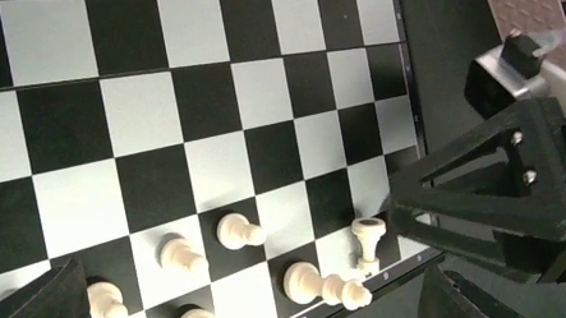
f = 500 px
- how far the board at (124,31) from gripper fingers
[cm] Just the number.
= 14.2
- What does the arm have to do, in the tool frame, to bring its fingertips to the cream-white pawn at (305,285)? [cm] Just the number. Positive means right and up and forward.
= +2.3, -10.0, +10.9
